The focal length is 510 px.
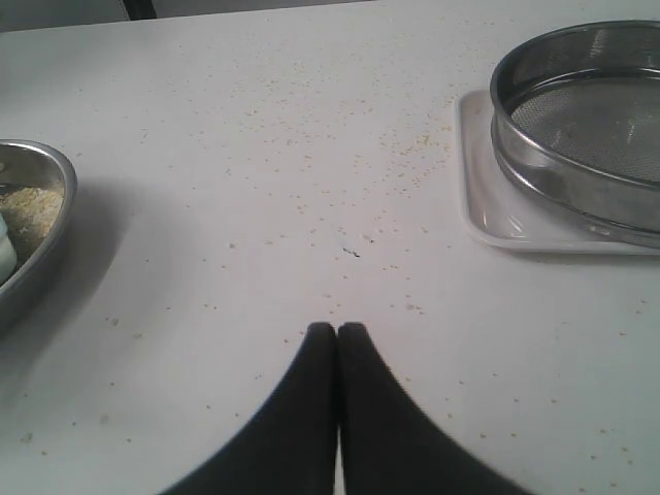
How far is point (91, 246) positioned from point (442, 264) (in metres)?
0.243

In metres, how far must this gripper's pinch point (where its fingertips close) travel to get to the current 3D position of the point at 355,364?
0.027

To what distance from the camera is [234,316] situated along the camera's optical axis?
0.300 metres

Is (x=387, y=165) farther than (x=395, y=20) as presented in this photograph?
No

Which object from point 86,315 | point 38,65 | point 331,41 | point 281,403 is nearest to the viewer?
point 281,403

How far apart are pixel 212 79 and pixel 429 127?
24.8 cm

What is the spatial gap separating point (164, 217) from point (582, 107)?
1.077 feet

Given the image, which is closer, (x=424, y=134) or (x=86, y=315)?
(x=86, y=315)

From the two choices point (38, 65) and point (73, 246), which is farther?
point (38, 65)

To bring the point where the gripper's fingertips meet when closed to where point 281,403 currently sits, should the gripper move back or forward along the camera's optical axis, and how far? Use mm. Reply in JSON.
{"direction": "back", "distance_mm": 38}

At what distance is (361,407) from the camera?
80mm

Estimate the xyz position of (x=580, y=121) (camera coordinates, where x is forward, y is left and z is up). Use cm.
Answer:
(38.2, -18.7, 7.7)

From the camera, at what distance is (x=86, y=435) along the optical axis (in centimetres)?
25.5

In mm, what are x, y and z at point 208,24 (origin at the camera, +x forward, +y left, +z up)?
(660, 154, 259)

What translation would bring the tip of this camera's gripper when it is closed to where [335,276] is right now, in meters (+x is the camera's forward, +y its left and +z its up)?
(0.195, -0.003, -0.001)

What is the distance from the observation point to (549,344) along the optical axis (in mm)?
265

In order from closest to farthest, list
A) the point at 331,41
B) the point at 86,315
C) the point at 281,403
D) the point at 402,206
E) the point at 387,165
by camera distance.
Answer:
1. the point at 281,403
2. the point at 86,315
3. the point at 402,206
4. the point at 387,165
5. the point at 331,41

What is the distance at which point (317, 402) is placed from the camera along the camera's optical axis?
0.268 ft

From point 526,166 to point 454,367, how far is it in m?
0.139

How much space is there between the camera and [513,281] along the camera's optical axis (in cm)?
29.9

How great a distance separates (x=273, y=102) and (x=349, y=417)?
1.450 ft

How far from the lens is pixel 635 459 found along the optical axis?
8.64 inches

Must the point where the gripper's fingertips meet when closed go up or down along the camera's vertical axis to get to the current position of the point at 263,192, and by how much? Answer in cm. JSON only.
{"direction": "up", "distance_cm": 5.7}

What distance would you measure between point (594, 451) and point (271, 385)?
0.152 m

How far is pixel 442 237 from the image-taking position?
1.084 ft

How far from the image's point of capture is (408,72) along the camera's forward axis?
50.5 cm

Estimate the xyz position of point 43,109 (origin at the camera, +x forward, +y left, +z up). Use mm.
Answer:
(537, 298, 120)
